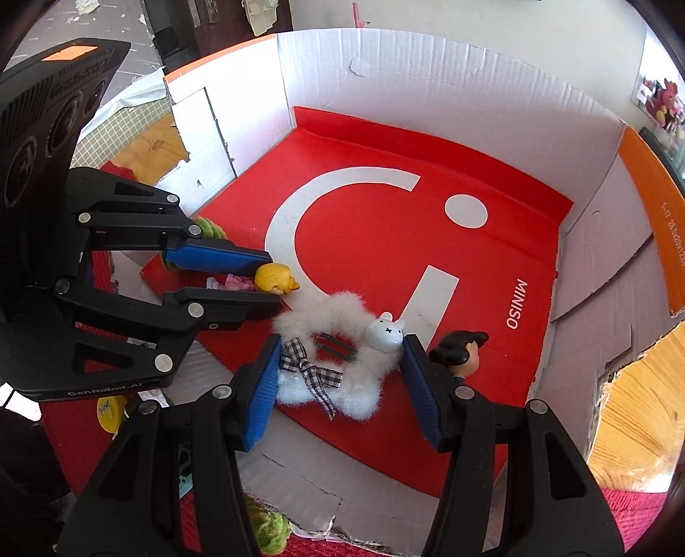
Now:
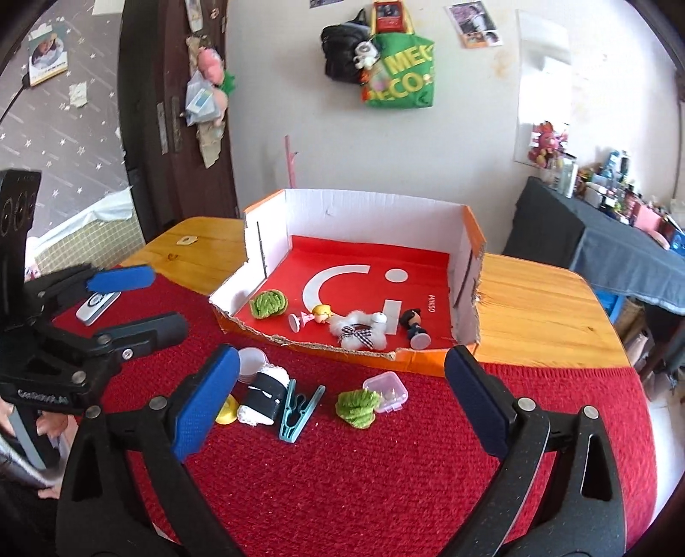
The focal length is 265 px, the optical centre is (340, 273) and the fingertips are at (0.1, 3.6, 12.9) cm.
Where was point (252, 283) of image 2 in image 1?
[205, 191]
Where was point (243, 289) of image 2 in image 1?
[182, 201]
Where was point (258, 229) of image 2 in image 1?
[209, 100]
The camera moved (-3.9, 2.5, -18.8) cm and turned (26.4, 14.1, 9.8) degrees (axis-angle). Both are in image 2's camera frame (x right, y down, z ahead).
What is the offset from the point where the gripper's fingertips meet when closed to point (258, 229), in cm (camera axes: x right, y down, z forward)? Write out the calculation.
Match in image 1: (209, 100)
Lens distortion: too large to triangulate
Depth ≈ 34.4 cm
Right of the camera ≈ -11.0 cm
Down from the camera ≈ -5.9 cm
Offset = (right, down, depth) - fingertips = (-11.0, -5.9, 34.4) - (0.1, 3.6, 12.9) = (-11.1, -9.5, 21.5) cm
Between the fingers? no
